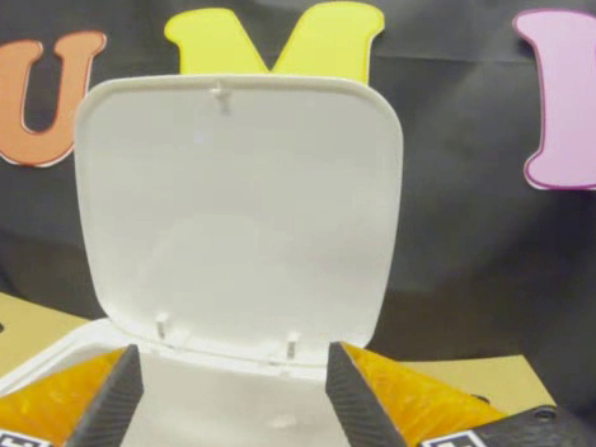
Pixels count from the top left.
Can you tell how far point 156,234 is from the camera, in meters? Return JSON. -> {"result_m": 0.241}
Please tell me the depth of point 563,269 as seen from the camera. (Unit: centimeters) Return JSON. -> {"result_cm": 54.7}
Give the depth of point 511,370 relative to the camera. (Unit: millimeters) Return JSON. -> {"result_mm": 619}
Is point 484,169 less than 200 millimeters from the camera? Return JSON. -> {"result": false}
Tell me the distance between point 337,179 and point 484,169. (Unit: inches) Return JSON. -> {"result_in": 15.8}
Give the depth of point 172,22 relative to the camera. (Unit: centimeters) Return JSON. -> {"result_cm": 55.3}
